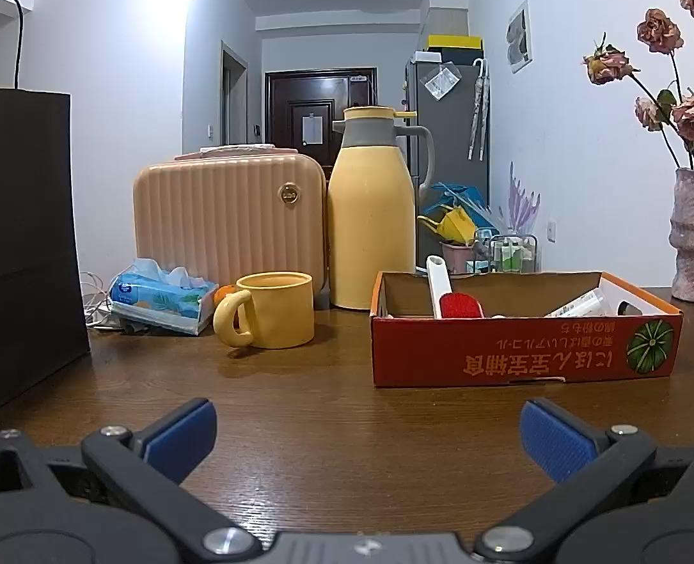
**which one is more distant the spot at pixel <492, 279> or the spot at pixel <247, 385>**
the spot at pixel <492, 279>

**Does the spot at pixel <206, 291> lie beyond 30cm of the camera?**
yes

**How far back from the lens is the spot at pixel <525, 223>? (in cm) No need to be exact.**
about 242cm

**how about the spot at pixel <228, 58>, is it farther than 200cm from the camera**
yes

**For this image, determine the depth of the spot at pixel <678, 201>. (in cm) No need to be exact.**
about 70cm

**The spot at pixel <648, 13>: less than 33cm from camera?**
no

